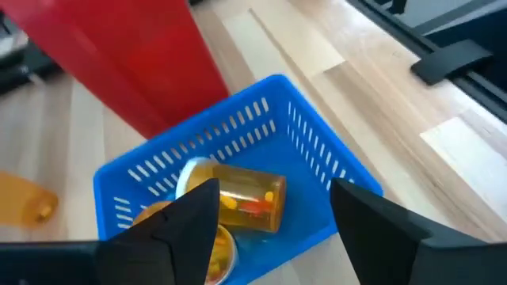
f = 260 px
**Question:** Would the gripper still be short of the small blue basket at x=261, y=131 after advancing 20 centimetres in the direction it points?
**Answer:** no

